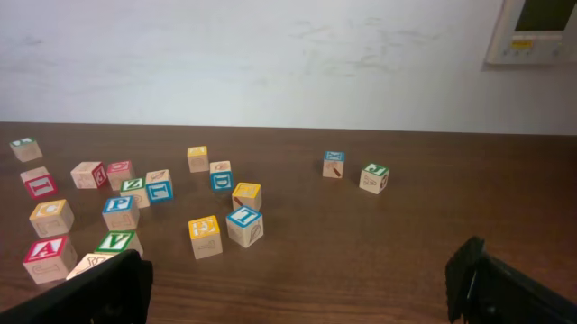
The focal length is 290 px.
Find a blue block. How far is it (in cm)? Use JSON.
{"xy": [221, 178], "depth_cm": 43.0}
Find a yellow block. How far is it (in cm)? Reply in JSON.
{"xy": [203, 226], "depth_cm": 32.3}
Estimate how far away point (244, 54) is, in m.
0.574
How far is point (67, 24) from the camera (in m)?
0.563
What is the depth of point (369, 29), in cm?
54.2
